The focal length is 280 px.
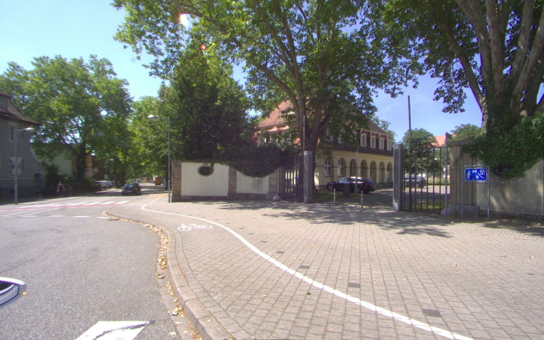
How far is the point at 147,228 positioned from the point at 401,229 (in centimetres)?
799

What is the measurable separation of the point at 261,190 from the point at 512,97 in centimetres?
1369

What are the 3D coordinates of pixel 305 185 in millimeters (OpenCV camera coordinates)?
(1974, 577, 16570)

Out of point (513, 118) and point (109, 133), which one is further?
point (109, 133)

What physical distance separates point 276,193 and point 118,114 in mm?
36951

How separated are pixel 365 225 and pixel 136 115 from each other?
4798 cm

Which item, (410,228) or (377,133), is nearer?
(410,228)

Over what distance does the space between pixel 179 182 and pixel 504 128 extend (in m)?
18.2

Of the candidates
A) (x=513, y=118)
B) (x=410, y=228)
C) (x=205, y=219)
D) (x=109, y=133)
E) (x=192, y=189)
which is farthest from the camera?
(x=109, y=133)

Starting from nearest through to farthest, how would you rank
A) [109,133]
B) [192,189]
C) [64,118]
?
[192,189], [64,118], [109,133]

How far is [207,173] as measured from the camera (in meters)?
20.1

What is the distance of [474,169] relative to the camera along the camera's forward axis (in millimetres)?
9849

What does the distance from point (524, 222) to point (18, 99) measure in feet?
168

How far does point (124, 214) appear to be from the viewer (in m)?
12.0

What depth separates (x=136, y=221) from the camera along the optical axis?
34.8 feet

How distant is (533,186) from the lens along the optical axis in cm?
921

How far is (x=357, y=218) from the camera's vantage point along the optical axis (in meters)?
10.5

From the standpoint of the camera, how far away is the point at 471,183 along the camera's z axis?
10.1 metres

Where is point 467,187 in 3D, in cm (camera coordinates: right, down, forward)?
(752, 45, 1072)

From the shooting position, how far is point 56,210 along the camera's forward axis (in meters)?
15.2

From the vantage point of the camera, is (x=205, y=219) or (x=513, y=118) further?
(x=513, y=118)

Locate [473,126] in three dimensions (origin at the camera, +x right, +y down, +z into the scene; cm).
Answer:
(3286, -760, 4555)

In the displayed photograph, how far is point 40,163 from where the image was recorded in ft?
116
